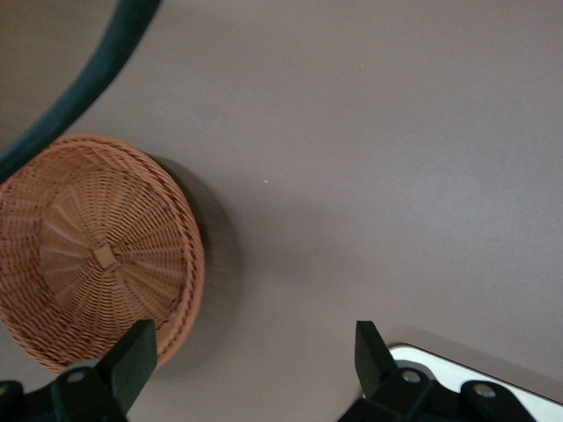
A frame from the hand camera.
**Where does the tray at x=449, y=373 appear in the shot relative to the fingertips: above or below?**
In the shot, the tray at x=449, y=373 is below the fingertips.

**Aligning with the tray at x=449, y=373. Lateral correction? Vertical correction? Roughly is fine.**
19 cm right and 15 cm down, roughly.

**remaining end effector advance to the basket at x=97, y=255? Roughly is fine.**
27 cm forward.

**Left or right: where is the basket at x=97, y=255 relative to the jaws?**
The basket at x=97, y=255? left.

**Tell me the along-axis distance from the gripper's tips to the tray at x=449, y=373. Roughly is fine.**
Something like 18 cm.

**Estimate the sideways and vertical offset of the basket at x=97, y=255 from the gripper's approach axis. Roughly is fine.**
Move the gripper 23 cm left and 4 cm down.

